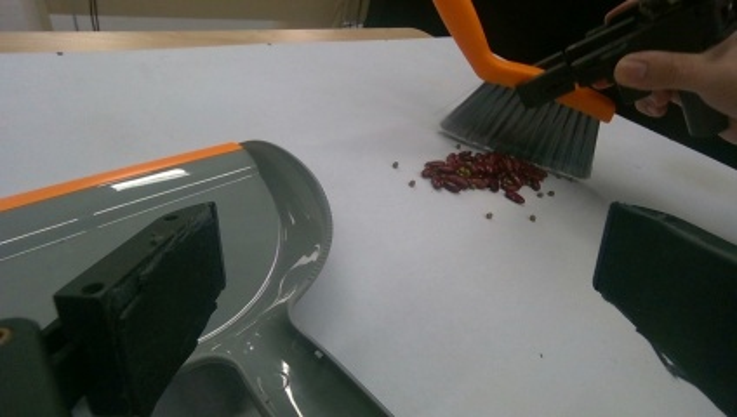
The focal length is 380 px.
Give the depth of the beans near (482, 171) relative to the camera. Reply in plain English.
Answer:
About 0.315m from the camera.
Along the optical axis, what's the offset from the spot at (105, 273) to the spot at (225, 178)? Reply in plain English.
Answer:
About 0.174m further away.
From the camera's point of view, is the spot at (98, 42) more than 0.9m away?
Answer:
Nope.
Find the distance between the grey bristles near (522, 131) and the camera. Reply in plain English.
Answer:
I'd estimate 0.360m.
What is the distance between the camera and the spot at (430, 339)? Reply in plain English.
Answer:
It's roughly 0.182m from the lens.
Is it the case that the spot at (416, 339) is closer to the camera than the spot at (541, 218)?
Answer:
Yep.
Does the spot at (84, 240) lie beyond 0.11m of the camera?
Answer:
Yep.
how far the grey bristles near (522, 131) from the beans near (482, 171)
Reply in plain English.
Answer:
Just about 0.081m.
